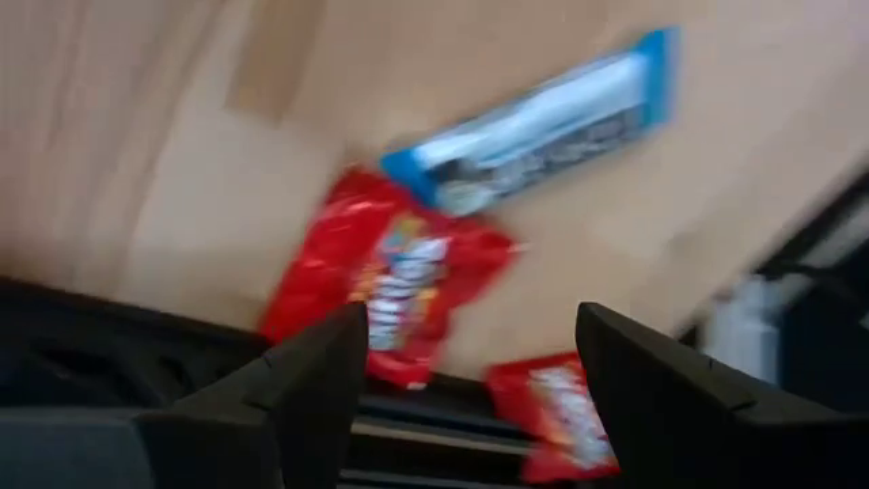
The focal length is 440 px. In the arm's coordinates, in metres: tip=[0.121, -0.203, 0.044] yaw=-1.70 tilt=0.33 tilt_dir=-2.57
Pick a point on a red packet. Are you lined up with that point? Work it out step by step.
Red packet: pixel (394, 284)
Where the gripper would land: (435, 223)
Error right in the picture ≈ -0.015 m
Error up in the picture ≈ -0.024 m
Picture right, in the arm's axes = (cos(yaw), sin(yaw)) = (cos(-1.70), sin(-1.70)) = (-0.129, -0.992)
Picture up, in the arm's axes = (-sin(yaw), cos(yaw)) = (0.992, -0.129)
Move = error right * picture right + error up * picture up = -0.015 * (-0.129, -0.992) + (-0.024) * (0.992, -0.129) = (-0.022, 0.018) m
New position = tip + move = (0.121, -0.203) + (-0.022, 0.018) = (0.099, -0.185) m
Distance to move = sqrt((-0.022)^2 + 0.018^2) = 0.028 m
Lined up (within 0.02 m)? 0.028 >= 0.02, so no
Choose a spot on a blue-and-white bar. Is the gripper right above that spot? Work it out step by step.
Blue-and-white bar: pixel (535, 122)
Where the gripper would land: (435, 223)
Error right in the picture ≈ 0.031 m
Error up in the picture ≈ 0.034 m
Picture right, in the arm's axes = (cos(yaw), sin(yaw)) = (cos(-1.70), sin(-1.70)) = (-0.129, -0.992)
Picture up, in the arm's axes = (-sin(yaw), cos(yaw)) = (0.992, -0.129)
Move = error right * picture right + error up * picture up = 0.031 * (-0.129, -0.992) + 0.034 * (0.992, -0.129) = (0.030, -0.035) m
New position = tip + move = (0.121, -0.203) + (0.030, -0.035) = (0.151, -0.238) m
Distance to move = sqrt(0.030^2 + (-0.035)^2) = 0.046 m
Lined up (within 0.02 m)? 0.046 >= 0.02, so no
